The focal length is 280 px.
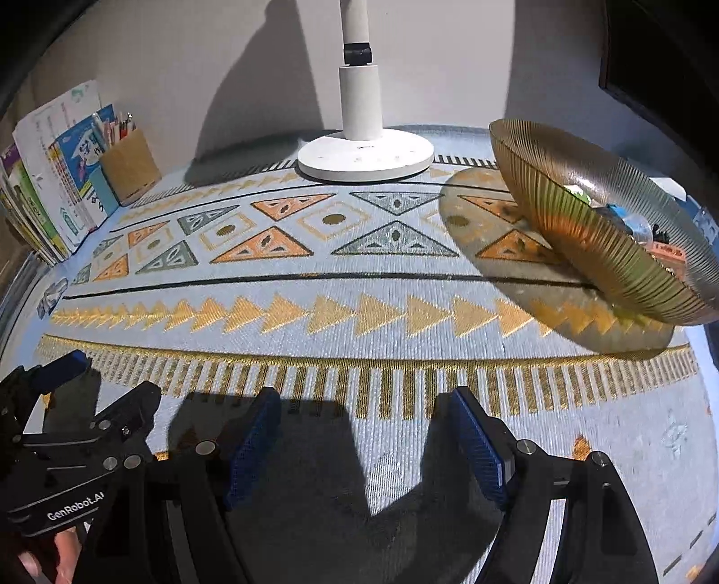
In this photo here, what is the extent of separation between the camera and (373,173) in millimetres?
231

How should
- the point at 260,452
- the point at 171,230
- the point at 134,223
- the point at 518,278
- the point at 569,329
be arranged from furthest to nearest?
the point at 134,223 > the point at 171,230 > the point at 518,278 > the point at 569,329 > the point at 260,452

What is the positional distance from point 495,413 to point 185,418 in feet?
0.51

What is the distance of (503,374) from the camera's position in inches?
4.89

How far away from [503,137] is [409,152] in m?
0.10

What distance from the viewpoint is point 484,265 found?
0.17 meters

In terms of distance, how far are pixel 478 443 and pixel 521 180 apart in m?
0.15

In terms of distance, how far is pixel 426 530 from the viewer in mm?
86

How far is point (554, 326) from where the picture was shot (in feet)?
0.45

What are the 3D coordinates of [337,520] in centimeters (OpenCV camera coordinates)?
(-1.0, 8.2, 9.1)

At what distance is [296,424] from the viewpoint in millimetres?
118

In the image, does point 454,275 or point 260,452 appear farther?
point 454,275

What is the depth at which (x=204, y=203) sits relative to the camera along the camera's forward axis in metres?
0.26

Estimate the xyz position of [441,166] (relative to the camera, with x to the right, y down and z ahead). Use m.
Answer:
(0.088, -0.168, 0.266)

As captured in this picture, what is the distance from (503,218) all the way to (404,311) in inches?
5.38

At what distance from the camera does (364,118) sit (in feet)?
0.86

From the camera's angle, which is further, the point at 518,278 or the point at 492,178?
the point at 492,178

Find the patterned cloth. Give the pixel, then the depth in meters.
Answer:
(315,288), 0.166 meters

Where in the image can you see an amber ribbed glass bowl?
(598,225)
